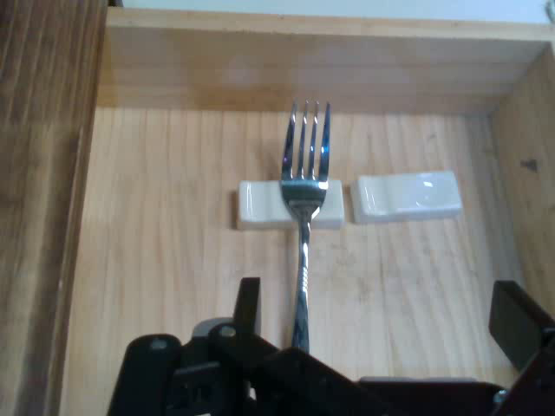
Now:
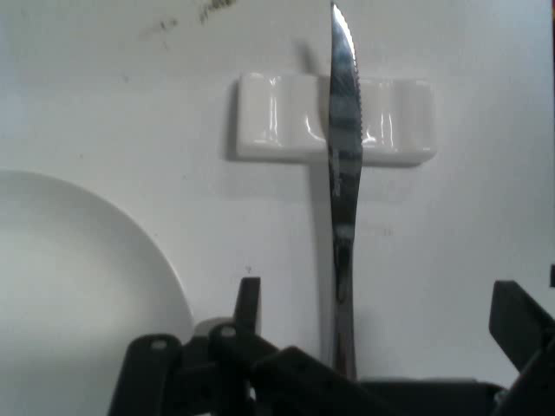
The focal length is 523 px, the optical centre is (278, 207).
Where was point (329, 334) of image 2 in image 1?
out of view
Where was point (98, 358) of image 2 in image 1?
out of view
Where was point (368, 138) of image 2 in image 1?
out of view
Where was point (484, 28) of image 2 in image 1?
out of view
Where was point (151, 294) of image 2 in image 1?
out of view
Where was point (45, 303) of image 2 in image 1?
out of view
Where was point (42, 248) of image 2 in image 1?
out of view
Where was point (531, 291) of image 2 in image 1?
out of view
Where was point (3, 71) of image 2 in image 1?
out of view
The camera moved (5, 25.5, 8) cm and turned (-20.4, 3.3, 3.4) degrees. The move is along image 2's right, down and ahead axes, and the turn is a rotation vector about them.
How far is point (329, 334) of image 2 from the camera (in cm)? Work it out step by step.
Same point in image 1: out of view, so can't triangulate
Depth by eye: about 27.7 cm
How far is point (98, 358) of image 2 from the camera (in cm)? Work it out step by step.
Same point in image 1: out of view, so can't triangulate
Depth by eye: about 25.7 cm
